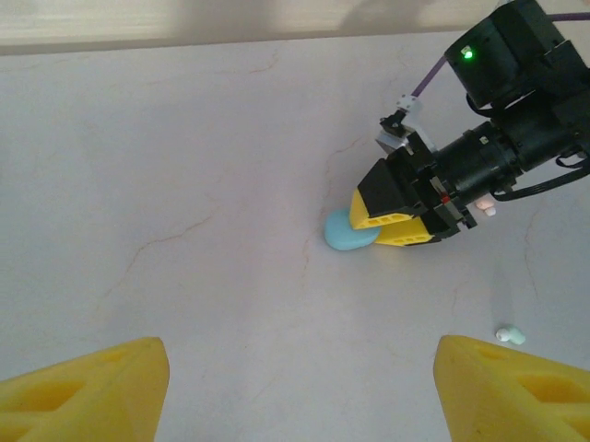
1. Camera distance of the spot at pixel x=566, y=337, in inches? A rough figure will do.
Approximately 15 inches.
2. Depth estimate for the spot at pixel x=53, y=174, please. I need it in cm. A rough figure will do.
Approximately 35 centimeters.
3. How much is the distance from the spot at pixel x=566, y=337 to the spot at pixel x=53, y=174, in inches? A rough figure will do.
Approximately 22 inches.
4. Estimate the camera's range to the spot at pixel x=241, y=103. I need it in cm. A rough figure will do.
Approximately 46 centimeters.
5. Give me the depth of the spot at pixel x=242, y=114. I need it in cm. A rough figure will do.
Approximately 45 centimeters.
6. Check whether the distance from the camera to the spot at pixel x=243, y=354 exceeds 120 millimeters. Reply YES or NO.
YES.
